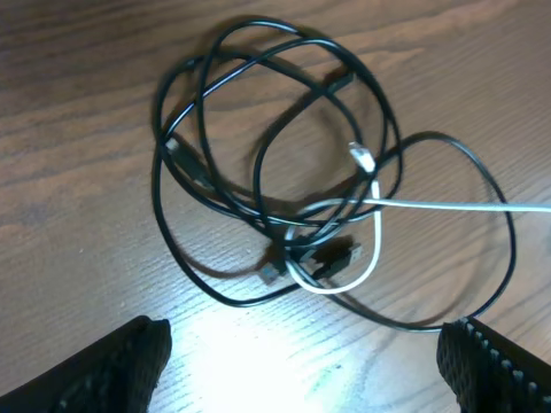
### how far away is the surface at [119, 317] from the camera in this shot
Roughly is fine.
roughly 23 cm

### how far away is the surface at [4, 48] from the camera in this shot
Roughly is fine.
roughly 20 cm

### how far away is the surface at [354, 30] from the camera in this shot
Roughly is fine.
roughly 26 cm

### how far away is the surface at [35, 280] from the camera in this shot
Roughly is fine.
roughly 22 cm

